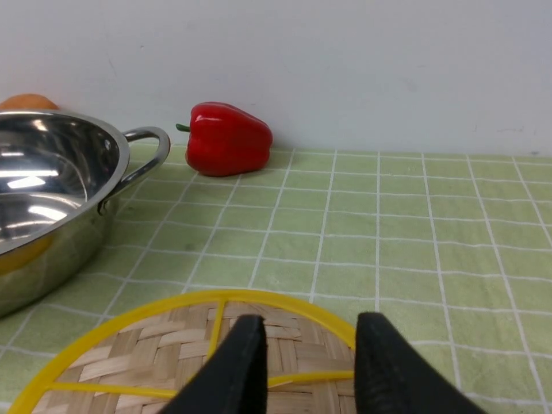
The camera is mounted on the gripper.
The camera sees the point at (65, 333) at a depth of 35.3cm.
The distance of the point at (366, 222) from the point at (5, 18) is about 43.8cm.
The picture puts the point at (446, 278) at a depth of 38.2cm.
From the lens, the point at (390, 286) is about 37.8cm away.
Comparing the point at (445, 309) with the point at (53, 180), the nearer to the camera is the point at (445, 309).
